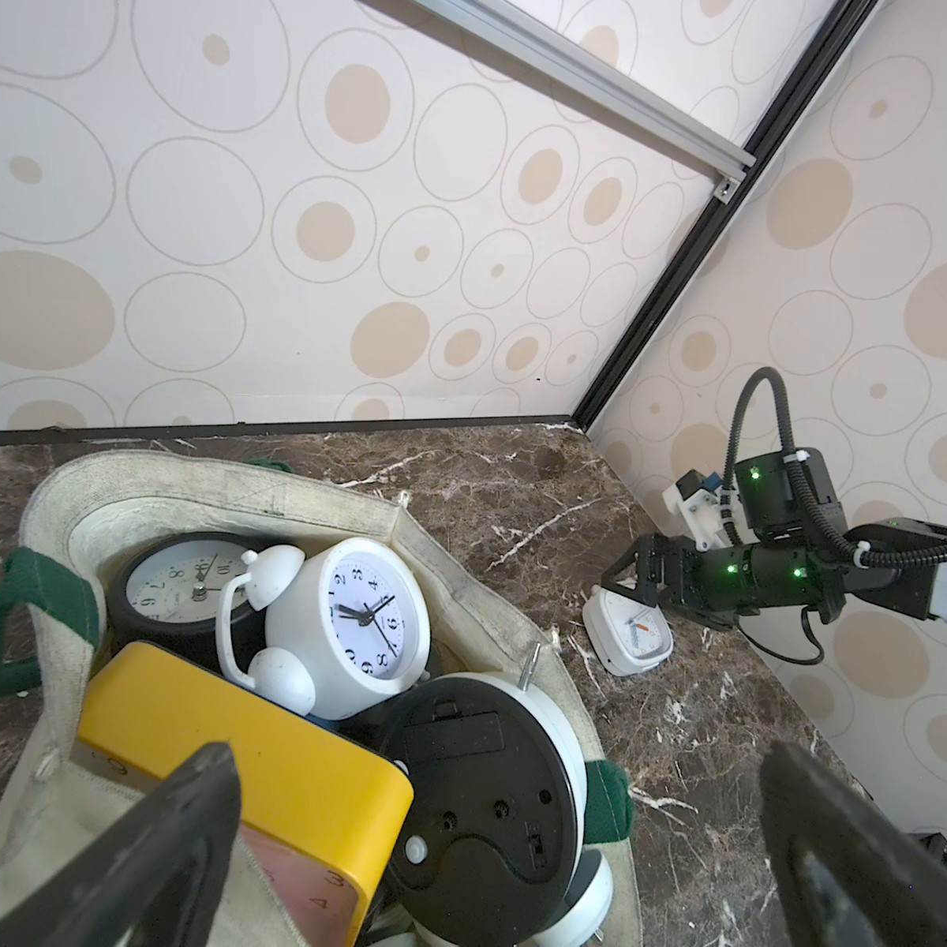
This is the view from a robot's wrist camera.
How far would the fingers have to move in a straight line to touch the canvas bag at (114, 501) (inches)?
11.1
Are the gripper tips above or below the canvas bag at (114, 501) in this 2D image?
below
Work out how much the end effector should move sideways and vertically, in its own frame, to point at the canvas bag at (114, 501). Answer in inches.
left by 8.1 / down by 2.1
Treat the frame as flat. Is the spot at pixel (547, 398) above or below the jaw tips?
above
